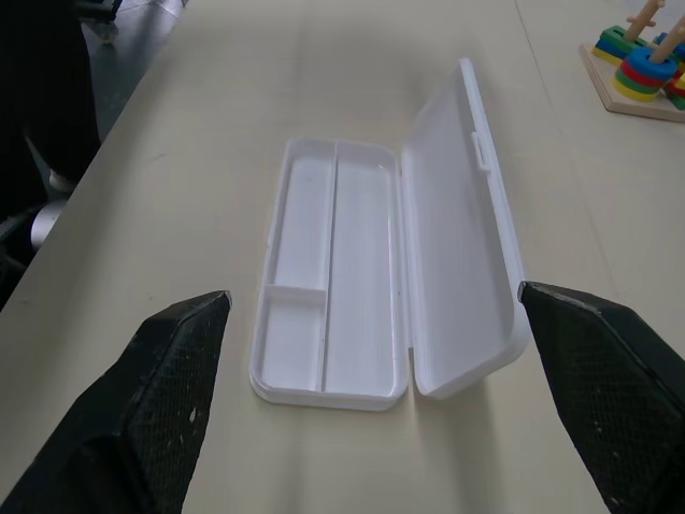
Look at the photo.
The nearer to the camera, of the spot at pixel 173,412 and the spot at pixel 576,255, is the spot at pixel 173,412.
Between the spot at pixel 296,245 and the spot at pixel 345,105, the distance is 16.8 centimeters.
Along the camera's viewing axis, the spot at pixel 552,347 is 8.7 centimeters out.
